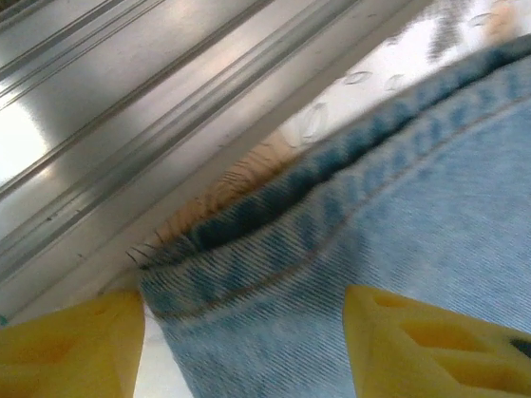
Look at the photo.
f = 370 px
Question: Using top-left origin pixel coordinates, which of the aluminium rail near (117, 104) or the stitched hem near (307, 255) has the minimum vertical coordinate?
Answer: The aluminium rail.

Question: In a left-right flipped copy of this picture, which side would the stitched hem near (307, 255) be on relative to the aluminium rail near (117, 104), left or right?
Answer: Left.

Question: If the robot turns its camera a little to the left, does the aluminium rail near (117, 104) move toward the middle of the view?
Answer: Yes.

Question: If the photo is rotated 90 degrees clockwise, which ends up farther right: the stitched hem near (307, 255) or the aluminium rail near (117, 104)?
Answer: The aluminium rail.

